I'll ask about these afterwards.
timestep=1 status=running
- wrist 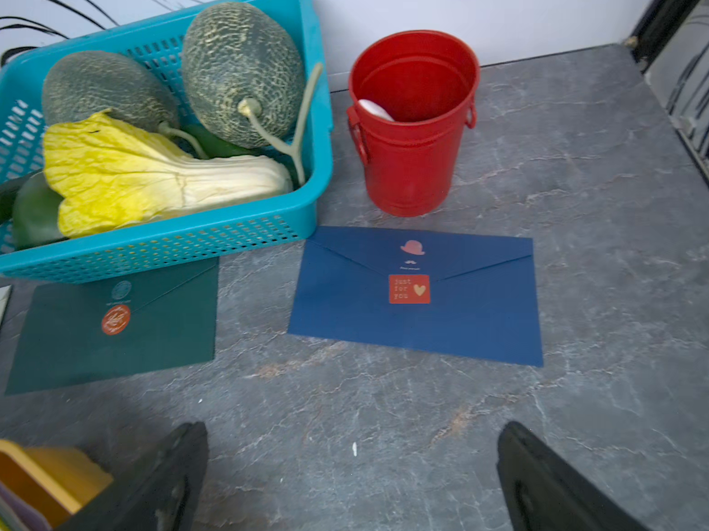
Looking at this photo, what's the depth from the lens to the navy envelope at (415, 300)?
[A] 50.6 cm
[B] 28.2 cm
B
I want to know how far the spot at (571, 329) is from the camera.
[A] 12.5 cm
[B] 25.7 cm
B
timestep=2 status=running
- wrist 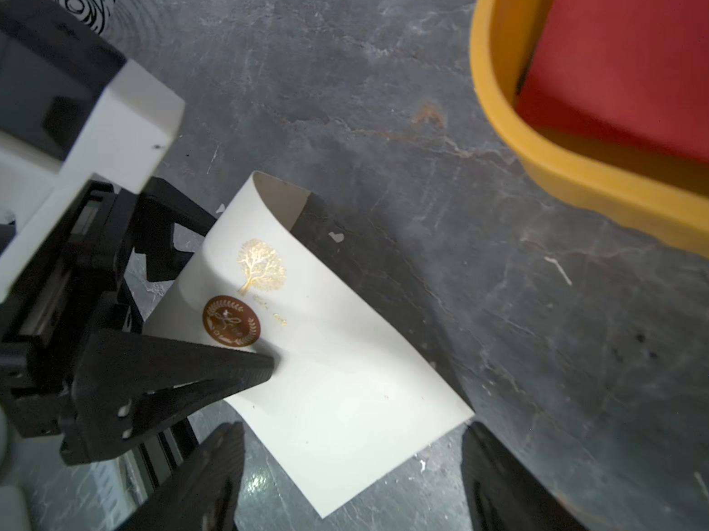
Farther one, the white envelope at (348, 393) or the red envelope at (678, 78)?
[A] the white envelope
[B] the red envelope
A
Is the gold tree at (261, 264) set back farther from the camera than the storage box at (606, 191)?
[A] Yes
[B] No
A
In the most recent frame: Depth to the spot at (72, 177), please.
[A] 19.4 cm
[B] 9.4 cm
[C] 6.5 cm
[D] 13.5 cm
B
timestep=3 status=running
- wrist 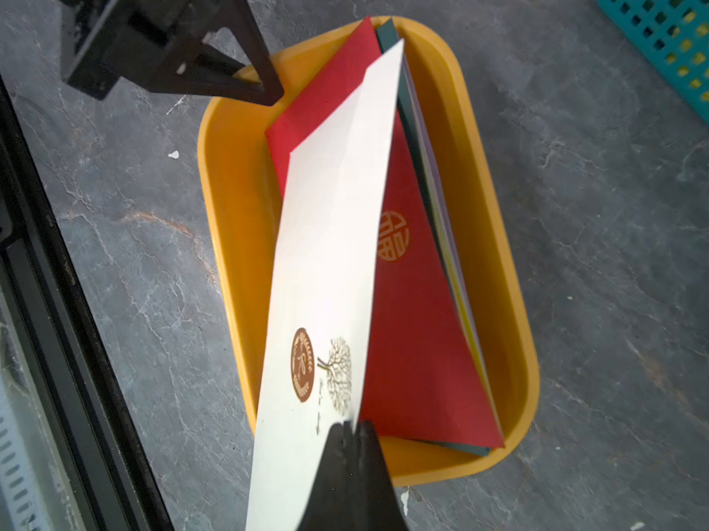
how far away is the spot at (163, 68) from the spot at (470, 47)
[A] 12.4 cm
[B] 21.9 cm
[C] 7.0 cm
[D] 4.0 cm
B
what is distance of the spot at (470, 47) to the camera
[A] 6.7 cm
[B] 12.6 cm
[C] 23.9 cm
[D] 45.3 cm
C
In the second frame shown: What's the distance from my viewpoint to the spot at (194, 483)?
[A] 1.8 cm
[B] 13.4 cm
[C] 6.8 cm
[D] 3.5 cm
C
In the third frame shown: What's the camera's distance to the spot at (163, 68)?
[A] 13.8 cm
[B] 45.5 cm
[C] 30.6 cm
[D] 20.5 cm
A
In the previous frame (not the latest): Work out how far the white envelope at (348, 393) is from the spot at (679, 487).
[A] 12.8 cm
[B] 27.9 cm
A
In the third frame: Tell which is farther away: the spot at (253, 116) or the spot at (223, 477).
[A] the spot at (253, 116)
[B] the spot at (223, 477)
B
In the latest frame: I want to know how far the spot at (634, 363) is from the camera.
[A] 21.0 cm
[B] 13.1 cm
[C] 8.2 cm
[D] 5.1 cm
A
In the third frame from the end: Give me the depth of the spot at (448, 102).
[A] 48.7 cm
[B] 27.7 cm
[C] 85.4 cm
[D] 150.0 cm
B
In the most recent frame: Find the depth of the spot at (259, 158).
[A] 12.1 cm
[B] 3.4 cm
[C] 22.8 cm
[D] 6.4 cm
C
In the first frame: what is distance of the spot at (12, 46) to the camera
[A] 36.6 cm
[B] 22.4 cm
A
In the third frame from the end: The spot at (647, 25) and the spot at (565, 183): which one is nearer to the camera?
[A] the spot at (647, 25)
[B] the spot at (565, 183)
B
